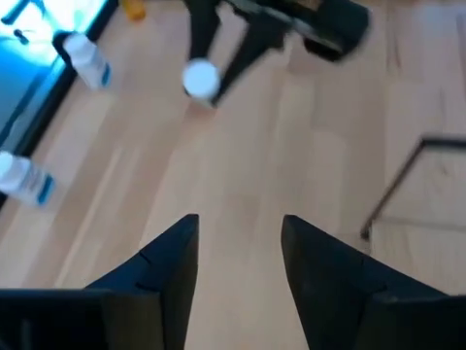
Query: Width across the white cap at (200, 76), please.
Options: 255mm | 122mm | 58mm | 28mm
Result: 28mm
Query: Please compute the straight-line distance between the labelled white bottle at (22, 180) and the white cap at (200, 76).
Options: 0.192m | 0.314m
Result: 0.314m
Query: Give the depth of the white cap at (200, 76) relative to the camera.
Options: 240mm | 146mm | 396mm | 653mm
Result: 240mm
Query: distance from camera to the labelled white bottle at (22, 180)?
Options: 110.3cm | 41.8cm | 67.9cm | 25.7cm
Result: 41.8cm
